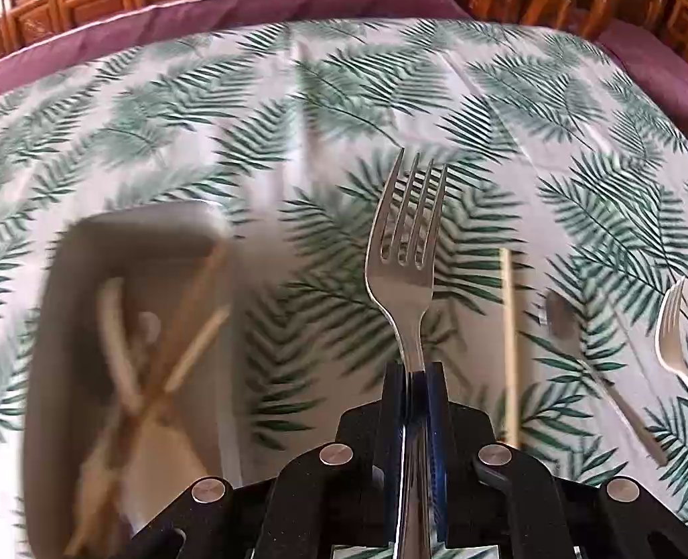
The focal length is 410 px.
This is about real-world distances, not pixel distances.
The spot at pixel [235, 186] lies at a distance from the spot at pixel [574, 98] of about 397mm.
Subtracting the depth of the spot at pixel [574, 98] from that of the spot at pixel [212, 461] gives -204mm.
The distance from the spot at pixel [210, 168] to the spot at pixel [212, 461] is 225mm.
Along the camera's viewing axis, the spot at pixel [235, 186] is 308mm out.
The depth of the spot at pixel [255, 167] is 321mm.
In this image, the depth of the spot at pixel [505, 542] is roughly 60mm.
